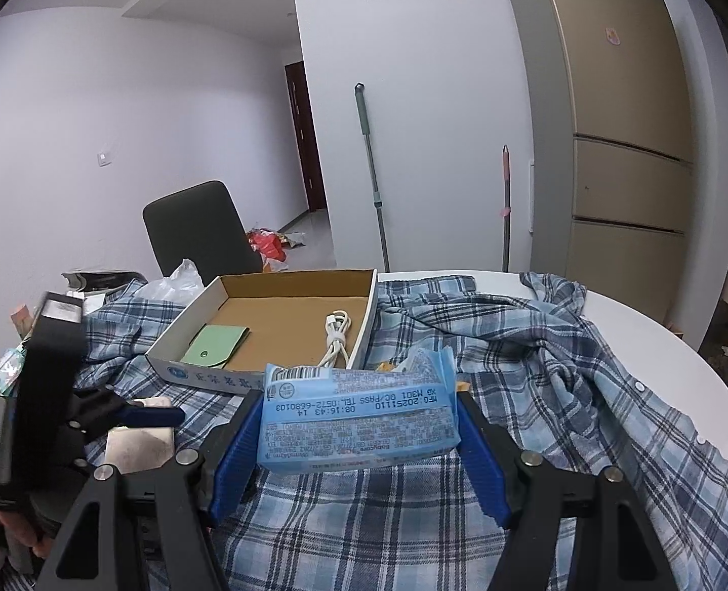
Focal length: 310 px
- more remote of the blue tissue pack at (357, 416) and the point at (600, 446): The point at (600, 446).
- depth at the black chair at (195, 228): 100.3 centimeters.
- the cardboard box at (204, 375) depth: 27.1 centimeters.
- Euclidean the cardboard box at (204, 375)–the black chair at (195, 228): 92.5 centimeters.
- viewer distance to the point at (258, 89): 279.0 centimeters.
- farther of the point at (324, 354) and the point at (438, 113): The point at (438, 113).
